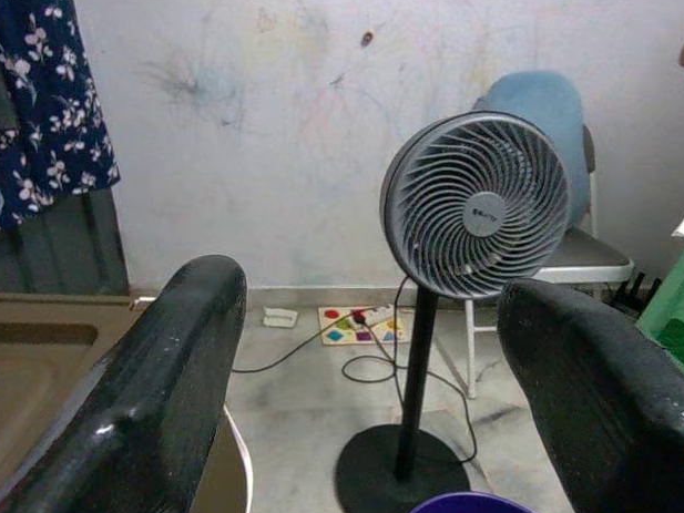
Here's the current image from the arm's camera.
The depth of the point at (436,442) is 1.02 m.
The z-distance from the camera to the point at (506,19) is 1.22 m.
The point at (534,45) lies at roughly 1.25 m from the camera.
The point at (465,11) has a depth from the camera of 1.21 m.
Ranking the point at (458,212) and the point at (284,375) by depth, the farther comes out as the point at (284,375).
The point at (538,378) has a depth from the camera of 0.08 m.
The point at (284,375) and the point at (436,442) sit about 0.43 m from each other.
The vector from the point at (465,11) to the point at (538,378) has a length of 1.34 m.
